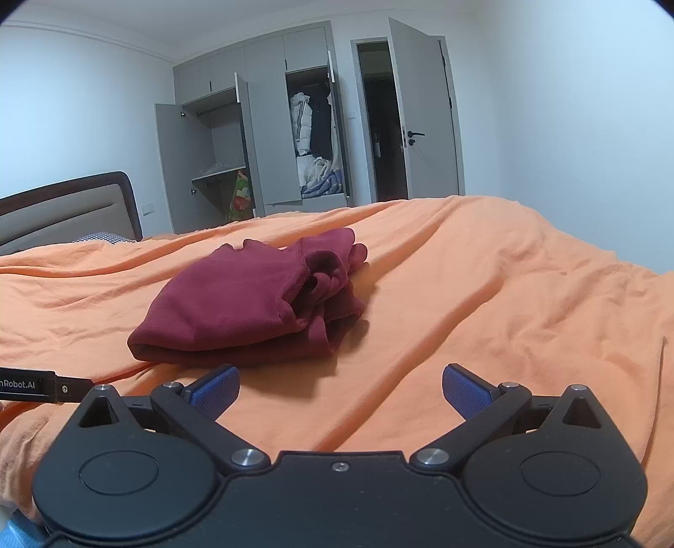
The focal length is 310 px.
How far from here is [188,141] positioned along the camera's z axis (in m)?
2.82

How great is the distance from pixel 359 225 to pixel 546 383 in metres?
0.61

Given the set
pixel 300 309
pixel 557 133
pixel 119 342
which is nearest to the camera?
pixel 300 309

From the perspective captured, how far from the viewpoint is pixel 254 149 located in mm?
2633

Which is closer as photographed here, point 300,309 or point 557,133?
point 300,309

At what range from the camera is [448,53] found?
2218mm

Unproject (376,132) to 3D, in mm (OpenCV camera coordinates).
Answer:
(330, -1555, 2841)

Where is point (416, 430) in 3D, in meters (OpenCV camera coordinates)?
(0.047, 0.090, 0.184)

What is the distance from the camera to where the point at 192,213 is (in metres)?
2.94

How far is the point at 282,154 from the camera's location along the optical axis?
2719 millimetres

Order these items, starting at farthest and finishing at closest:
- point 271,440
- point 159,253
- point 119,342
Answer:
point 159,253 > point 119,342 > point 271,440

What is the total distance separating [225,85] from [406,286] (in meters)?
3.17

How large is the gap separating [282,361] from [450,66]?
312.2 cm

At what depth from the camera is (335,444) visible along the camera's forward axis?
182mm

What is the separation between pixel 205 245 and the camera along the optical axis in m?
0.73

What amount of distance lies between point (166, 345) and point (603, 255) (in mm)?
575

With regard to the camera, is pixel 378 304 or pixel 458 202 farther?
pixel 458 202

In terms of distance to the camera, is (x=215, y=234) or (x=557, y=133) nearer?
(x=215, y=234)

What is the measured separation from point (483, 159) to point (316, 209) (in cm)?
167.6

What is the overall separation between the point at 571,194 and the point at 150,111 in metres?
3.47

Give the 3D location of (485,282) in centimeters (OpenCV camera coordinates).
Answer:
(16.4, -0.8, 33.7)

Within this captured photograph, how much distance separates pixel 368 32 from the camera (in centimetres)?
220.7

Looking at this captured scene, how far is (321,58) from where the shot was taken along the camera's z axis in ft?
7.68
